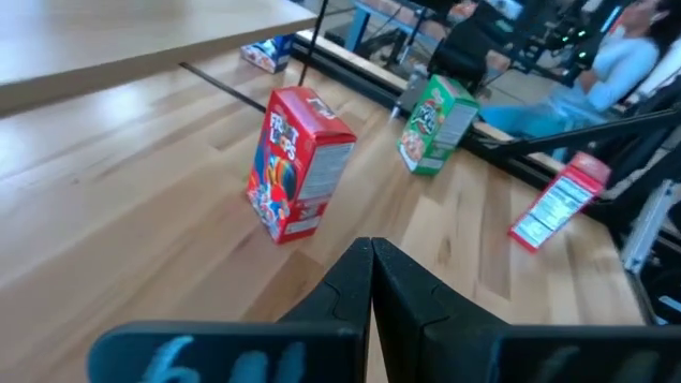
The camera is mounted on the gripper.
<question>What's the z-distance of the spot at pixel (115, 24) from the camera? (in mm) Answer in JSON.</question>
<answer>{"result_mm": 220}</answer>
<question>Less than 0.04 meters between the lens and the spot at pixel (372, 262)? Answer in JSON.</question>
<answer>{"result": false}</answer>
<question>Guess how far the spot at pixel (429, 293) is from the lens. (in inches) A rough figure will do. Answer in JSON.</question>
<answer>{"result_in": 3}</answer>
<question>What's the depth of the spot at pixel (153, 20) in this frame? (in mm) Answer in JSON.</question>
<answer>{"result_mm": 243}</answer>
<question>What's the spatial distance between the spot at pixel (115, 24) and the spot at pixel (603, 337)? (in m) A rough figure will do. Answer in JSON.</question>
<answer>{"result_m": 0.28}</answer>
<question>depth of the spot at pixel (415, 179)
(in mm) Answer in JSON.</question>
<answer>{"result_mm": 490}</answer>
